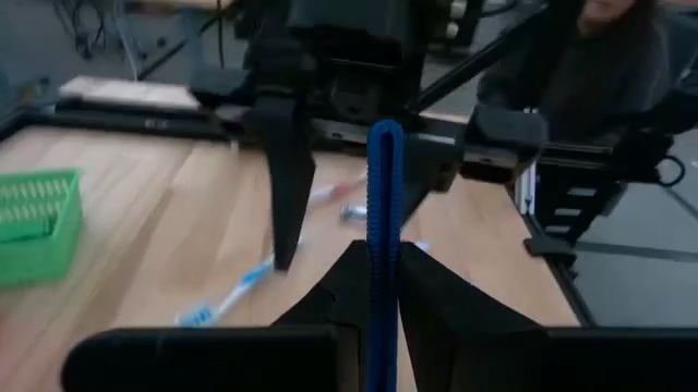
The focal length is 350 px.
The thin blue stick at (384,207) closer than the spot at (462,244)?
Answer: Yes
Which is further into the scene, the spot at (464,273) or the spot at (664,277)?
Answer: The spot at (664,277)
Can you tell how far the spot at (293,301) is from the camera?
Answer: ~13.5 inches
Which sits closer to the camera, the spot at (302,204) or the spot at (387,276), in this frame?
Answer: The spot at (387,276)
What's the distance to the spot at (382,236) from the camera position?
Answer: ~4.0 inches
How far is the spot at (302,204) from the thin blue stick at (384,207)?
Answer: ~4.0 inches
